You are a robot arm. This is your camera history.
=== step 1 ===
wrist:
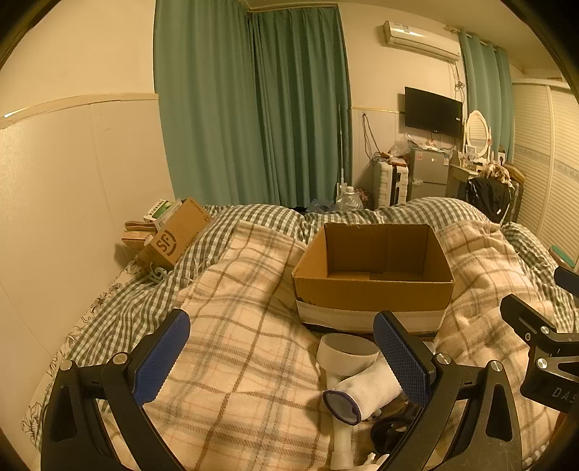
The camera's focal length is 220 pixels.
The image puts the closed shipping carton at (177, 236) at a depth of 51.6 centimeters.
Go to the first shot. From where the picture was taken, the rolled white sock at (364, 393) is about 15.7 centimeters away.
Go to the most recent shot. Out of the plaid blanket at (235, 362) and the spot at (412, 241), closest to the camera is the plaid blanket at (235, 362).
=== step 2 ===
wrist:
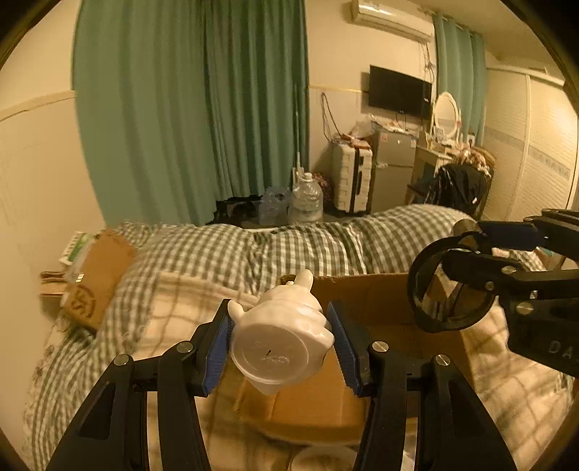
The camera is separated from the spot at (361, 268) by 39.7 centimeters.
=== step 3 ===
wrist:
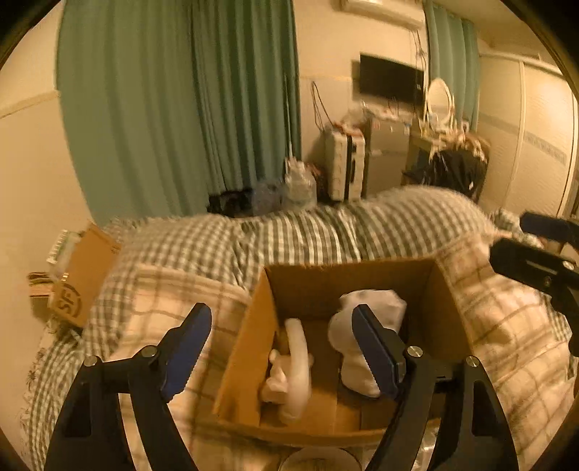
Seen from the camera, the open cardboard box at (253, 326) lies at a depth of 21.8 centimeters.
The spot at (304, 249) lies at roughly 39.3 centimeters from the camera.
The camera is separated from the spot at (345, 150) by 159.9 centimeters.
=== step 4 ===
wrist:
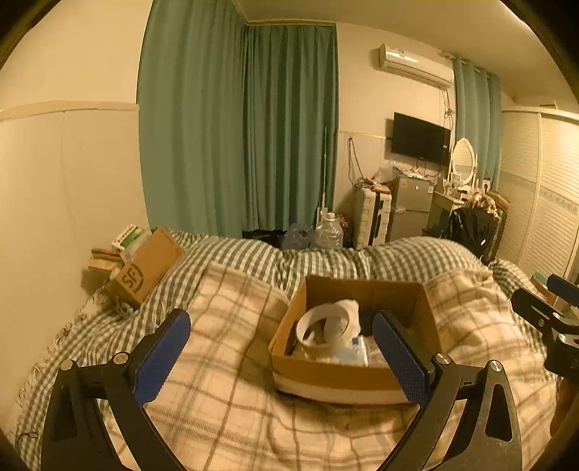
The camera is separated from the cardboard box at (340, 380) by 21.9 centimeters.
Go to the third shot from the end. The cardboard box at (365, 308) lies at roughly 29.3 centimeters from the camera.
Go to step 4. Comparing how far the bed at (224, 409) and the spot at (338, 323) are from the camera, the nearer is the bed at (224, 409).
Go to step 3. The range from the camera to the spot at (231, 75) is 156.1 centimeters.
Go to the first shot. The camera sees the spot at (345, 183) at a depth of 224.7 centimeters.
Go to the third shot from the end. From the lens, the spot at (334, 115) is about 179.7 centimeters away.
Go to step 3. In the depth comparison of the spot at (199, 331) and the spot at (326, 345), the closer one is the spot at (199, 331).
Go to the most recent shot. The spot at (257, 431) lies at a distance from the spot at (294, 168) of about 226.8 centimeters.
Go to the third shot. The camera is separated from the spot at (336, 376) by 23.8 centimeters.
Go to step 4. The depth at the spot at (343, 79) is 172.6 centimeters.
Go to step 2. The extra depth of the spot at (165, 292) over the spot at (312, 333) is 21.1 centimeters.
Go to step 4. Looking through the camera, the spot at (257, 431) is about 18.6 centimeters away.
